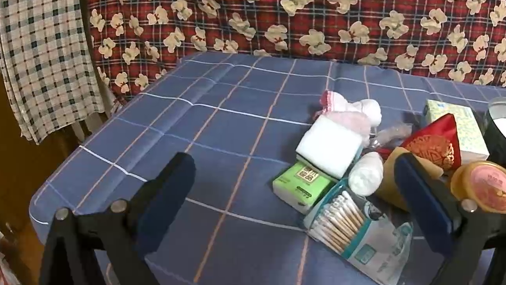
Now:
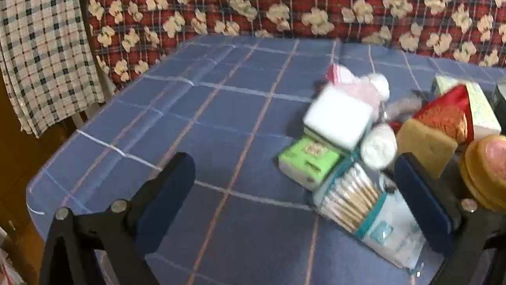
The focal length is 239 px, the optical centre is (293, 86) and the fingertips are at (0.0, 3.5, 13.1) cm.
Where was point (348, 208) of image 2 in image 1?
[335, 231]
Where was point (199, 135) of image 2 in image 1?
[198, 155]
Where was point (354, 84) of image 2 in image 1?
[346, 111]
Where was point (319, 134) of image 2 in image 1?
[310, 162]
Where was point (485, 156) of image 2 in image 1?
[470, 181]
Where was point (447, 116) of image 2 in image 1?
[434, 145]
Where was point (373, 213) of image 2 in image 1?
[358, 237]
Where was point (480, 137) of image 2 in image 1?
[467, 162]
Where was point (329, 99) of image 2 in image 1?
[321, 129]
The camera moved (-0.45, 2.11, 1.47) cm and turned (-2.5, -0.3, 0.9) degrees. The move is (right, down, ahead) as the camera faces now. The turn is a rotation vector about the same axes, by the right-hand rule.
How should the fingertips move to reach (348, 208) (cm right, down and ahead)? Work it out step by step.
Match in image 1: (335, 231)
Lens distortion: too large to triangulate
Depth by eye ≈ 17.6 cm
Right of the camera ≈ 4.5 cm
Down from the camera ≈ 10.0 cm
From the fingertips = (right, down, depth) - fingertips = (4.5, 10.0, 17.6) - (0.0, 3.5, 13.1) = (4.5, 6.5, 4.5) cm
Between the fingers? no
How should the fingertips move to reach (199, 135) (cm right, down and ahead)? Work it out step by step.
Match in image 1: (198, 155)
Lens distortion: too large to triangulate
Depth by eye ≈ 28.3 cm
Right of the camera ≈ -12.0 cm
Down from the camera ≈ 6.2 cm
From the fingertips = (right, down, depth) - fingertips = (-12.0, 6.2, 28.3) - (0.0, 3.5, 13.1) = (-12.0, 2.7, 15.2) cm
Between the fingers? no
